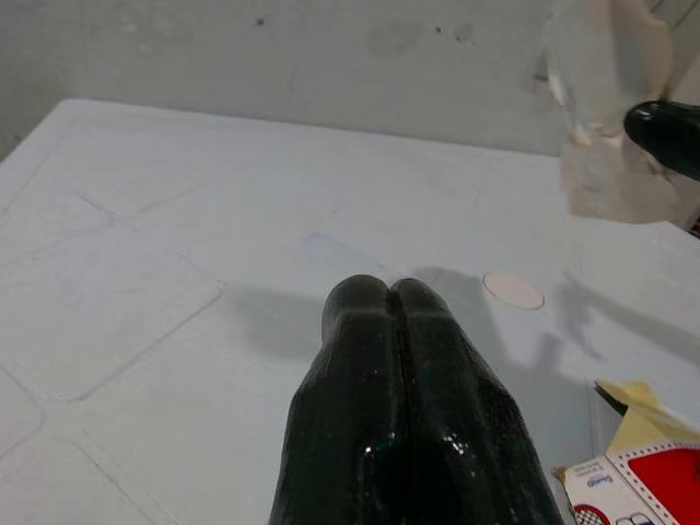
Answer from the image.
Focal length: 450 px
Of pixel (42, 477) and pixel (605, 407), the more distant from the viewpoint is pixel (605, 407).
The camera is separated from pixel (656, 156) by 23.0 centimeters.
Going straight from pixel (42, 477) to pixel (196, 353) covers 8.0 centimeters.
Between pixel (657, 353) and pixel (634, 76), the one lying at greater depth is pixel (657, 353).
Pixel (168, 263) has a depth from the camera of 28.6 centimeters.
